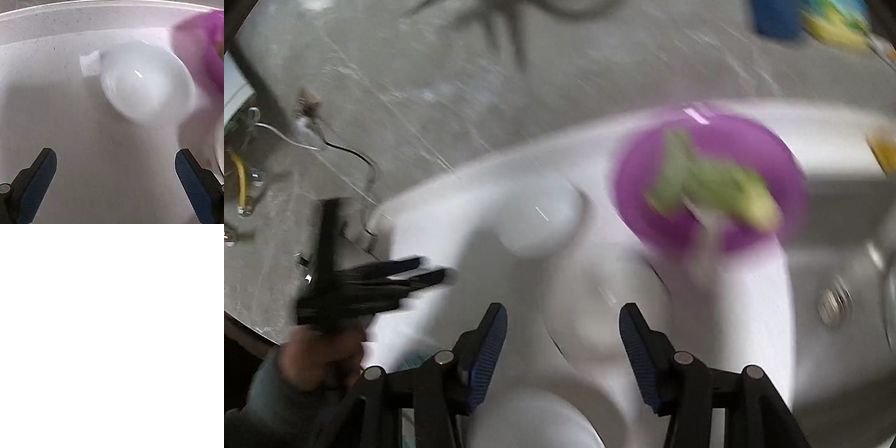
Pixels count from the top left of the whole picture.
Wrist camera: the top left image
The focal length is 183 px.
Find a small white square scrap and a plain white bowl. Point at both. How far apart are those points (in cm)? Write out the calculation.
Small white square scrap: pixel (90, 63), depth ≈ 25.7 cm
Plain white bowl: pixel (148, 84), depth ≈ 26.3 cm
Offset across the image ≈ 8.8 cm
Depth offset = 26.3 - 25.7 = 0.6 cm
Total distance = √(offset across the image² + depth offset²) = √(8.8² + 0.6²) = 8.8 cm
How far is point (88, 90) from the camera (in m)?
0.24
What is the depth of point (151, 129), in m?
0.24
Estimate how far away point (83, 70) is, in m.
0.25
